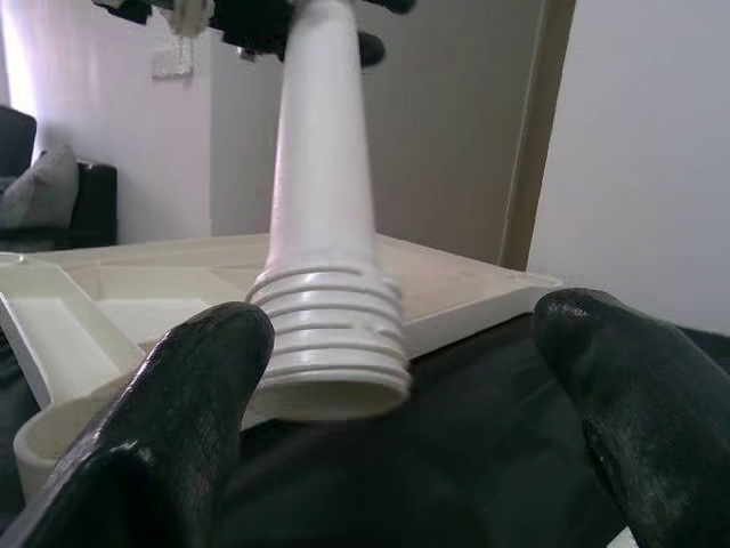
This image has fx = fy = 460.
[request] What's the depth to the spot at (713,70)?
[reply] ~0.477 metres
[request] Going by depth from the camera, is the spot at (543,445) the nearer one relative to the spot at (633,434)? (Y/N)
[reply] N
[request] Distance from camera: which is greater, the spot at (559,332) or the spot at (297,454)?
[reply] the spot at (297,454)
